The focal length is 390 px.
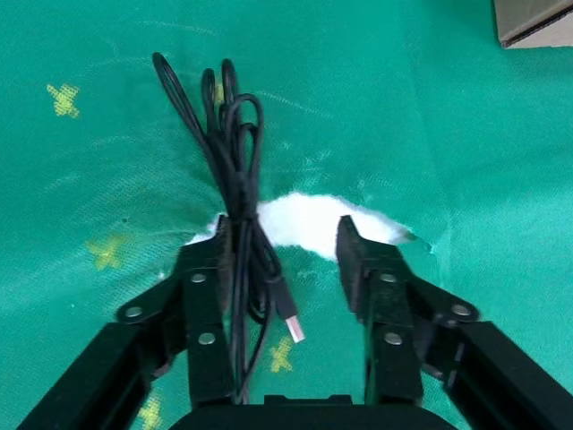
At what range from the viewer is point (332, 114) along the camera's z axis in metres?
0.191

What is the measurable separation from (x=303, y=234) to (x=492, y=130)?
116mm

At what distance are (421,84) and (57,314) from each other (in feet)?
0.667

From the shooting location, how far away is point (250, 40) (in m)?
0.182

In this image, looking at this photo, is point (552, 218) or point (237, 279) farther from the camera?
point (552, 218)

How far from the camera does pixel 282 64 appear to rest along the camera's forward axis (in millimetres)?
185

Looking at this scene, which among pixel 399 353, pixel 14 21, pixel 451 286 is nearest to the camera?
pixel 399 353

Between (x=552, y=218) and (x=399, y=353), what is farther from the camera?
(x=552, y=218)

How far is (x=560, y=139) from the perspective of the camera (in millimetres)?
221

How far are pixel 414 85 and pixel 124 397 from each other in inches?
7.34

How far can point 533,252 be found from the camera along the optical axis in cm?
21.6

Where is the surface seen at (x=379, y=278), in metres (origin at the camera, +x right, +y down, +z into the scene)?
(0.028, 0.019, 0.120)

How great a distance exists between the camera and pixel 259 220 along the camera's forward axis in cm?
17.5

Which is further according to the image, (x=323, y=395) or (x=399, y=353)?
(x=323, y=395)

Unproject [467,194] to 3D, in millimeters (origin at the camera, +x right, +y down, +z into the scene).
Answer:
(93, -10, 208)

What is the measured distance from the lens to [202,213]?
0.577ft

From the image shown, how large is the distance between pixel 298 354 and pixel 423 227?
0.089 m

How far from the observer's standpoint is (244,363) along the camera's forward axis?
0.577ft

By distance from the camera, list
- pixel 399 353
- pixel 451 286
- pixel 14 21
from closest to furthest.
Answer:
1. pixel 399 353
2. pixel 14 21
3. pixel 451 286

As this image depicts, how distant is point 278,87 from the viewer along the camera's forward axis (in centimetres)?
18.5

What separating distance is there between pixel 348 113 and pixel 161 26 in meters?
0.095

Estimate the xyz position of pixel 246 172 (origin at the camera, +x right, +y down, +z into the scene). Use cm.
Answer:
(-1.8, -1.9, 17.2)

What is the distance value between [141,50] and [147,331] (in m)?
0.130
